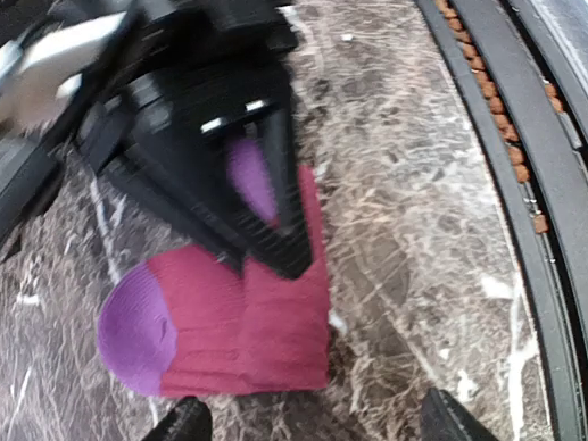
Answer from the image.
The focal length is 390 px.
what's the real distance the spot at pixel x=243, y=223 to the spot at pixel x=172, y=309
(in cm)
8.2 cm.
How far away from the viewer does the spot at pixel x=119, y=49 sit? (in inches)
3.9 in.
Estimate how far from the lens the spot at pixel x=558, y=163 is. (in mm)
137 mm.
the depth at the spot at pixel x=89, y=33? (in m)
0.091 m.
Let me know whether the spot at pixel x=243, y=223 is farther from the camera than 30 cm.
No.
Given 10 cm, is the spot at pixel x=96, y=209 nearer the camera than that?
No.
